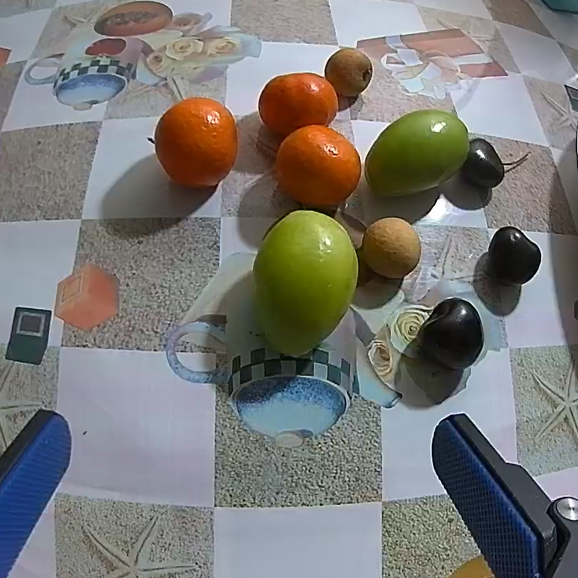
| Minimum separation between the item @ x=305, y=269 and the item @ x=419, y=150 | 1.5 in |
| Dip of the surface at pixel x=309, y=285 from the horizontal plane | 18° |
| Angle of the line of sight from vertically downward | 19° |
